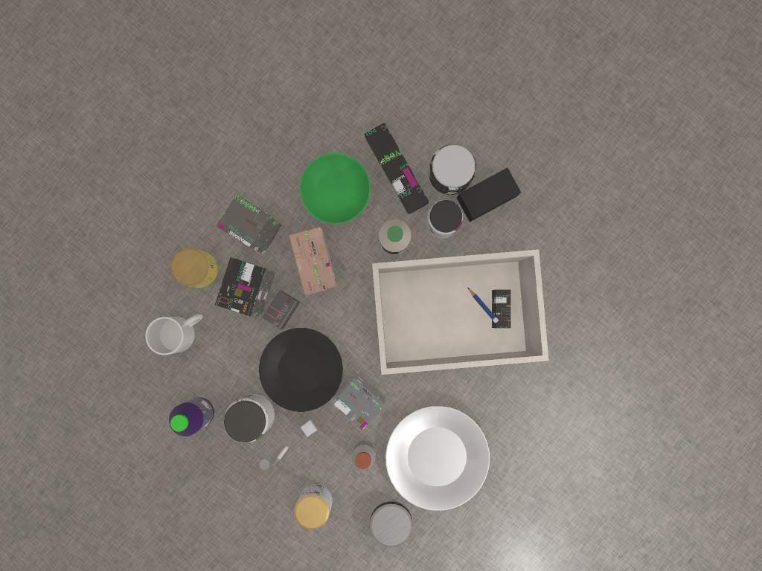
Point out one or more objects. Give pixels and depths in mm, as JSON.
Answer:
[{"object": "plate", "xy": [437, 458], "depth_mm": 2010}]

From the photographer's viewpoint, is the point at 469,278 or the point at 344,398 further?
the point at 469,278

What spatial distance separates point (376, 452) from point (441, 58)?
0.81m

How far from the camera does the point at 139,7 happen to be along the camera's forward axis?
6.697 ft

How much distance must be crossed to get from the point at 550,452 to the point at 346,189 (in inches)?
26.23

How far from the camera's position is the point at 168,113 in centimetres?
203.5

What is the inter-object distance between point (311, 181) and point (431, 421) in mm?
538

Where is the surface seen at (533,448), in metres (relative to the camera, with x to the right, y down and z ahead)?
(0.306, 0.327, 2.013)

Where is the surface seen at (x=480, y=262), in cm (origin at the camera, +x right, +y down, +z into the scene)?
(18.7, -4.4, 189.3)

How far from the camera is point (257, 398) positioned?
6.356 ft

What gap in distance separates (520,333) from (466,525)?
398 mm

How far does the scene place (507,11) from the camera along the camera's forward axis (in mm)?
2036

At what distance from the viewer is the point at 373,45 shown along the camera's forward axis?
2036 millimetres

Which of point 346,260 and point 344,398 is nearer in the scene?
point 344,398

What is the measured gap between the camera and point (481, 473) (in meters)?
1.99

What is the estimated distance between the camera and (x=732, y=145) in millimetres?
2026

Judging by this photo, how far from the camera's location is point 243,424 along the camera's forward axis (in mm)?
1884
